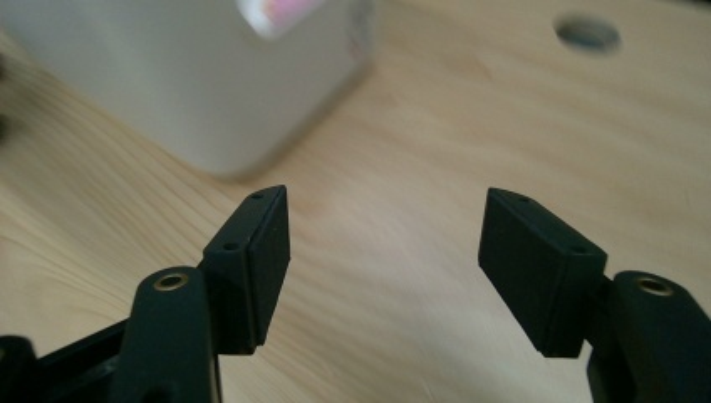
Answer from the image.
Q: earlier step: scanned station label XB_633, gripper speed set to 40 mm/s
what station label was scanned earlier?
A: the station label scanned earlier was XB_633.
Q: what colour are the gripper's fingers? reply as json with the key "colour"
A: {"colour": "black"}
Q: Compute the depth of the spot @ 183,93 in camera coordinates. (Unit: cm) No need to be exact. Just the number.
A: 16
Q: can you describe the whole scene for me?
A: a gripper is held open over a light wooden surface, with nothing between its fingers. a blurry pale grey object with a rounded corner and a bit of pink and white on its side sits at the upper left. there's a round hole in the wood near the upper right.
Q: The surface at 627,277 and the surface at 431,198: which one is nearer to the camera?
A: surface at 627,277
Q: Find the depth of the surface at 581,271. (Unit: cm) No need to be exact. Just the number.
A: 7
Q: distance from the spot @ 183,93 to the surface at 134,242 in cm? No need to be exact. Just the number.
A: 10
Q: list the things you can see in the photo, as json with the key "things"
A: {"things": ["gripper fingers", "wooden surface", "pale grey object with a rounded corner", "round hole in the surface"]}
